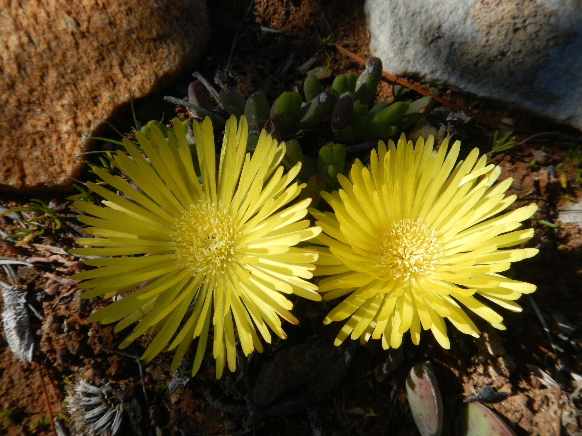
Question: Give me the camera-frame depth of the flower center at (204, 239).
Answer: about 9 cm

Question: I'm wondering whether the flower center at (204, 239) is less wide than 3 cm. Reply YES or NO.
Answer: YES

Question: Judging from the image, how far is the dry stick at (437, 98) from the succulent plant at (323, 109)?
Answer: about 4 cm

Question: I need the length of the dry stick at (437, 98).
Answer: about 6 cm

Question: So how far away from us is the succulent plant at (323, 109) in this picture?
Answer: about 9 cm

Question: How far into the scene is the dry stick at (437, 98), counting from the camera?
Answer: about 11 cm

